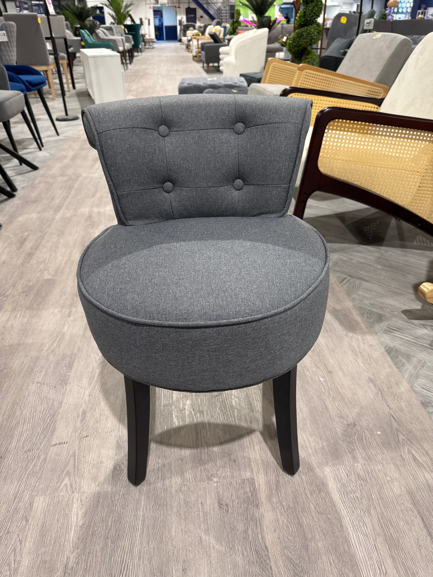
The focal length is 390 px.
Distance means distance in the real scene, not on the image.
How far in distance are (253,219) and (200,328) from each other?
1.37 ft

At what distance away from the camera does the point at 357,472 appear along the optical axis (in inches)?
37.0

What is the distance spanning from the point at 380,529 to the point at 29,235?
2.01 meters

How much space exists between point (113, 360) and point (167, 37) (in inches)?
1136

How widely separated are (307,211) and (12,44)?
2826 millimetres

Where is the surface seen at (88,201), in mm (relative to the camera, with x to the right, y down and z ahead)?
(-815, -551, 2498)

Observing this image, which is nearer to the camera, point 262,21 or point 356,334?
point 356,334

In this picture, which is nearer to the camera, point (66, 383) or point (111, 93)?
point (66, 383)

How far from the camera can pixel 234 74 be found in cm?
554

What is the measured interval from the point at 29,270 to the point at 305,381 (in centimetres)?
131

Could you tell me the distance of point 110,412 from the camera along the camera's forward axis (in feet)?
3.61

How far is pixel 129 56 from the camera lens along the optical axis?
11.2 meters

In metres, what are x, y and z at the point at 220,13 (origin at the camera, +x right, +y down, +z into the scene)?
(0.20, -13.78, 19.67)

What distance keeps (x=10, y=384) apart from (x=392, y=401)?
1.14 m

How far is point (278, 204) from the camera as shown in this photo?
102cm

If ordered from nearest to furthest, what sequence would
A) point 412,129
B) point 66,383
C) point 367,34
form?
point 66,383 < point 412,129 < point 367,34

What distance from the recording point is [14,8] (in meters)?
6.57

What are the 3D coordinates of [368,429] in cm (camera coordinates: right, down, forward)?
(40, 37, 104)

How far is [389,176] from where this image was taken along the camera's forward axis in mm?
1628

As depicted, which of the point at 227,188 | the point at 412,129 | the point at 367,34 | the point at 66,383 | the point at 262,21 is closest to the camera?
the point at 227,188

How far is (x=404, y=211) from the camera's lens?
1620mm

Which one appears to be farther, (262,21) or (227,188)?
(262,21)

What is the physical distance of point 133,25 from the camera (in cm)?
1262
